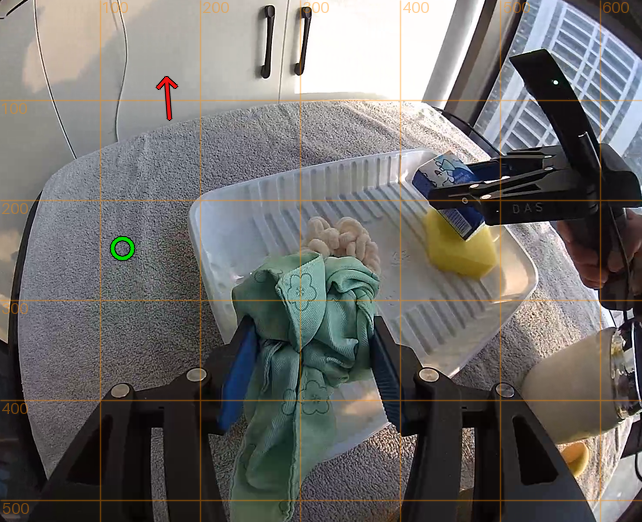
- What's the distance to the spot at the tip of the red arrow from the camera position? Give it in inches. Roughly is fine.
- 11 inches.
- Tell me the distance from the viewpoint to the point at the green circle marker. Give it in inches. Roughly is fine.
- 7 inches.
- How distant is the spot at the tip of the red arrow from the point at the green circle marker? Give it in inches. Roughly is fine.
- 11 inches.
